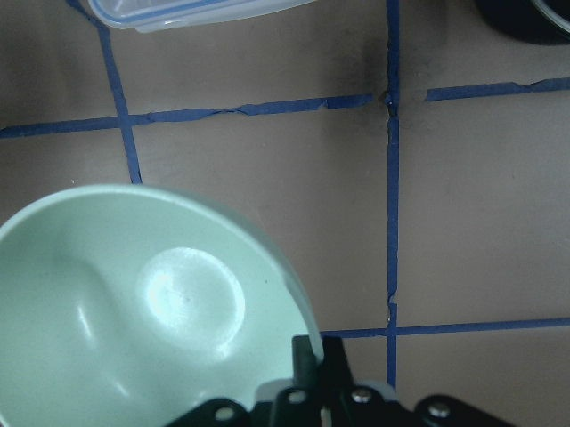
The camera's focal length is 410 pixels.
How much distance separates the camera from the surface at x=217, y=279? Answer in inches. Number only.
=> 7.3
Work out which of the surface at x=256, y=284 and the surface at x=427, y=276 is closer to the camera.
=> surface at x=256, y=284
Is the surface at x=36, y=19 more distant from the camera than 20 inches? (Y/N)
=> N.
Tell me the distance from the viewpoint to the surface at x=12, y=221. Answer in inches. Number only.
=> 5.5
